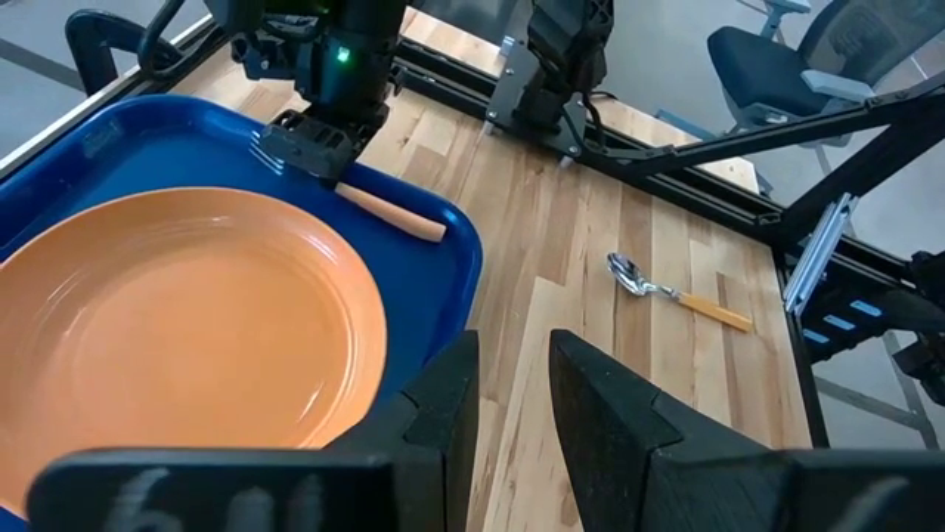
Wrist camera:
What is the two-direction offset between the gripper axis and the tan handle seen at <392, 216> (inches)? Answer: Go 3.7 in left and 2.1 in down.
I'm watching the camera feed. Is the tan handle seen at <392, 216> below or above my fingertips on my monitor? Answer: The tan handle seen at <392, 216> appears above the fingertips in the 2D image.
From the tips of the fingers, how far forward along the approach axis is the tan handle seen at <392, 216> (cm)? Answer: 35.7 cm or so.
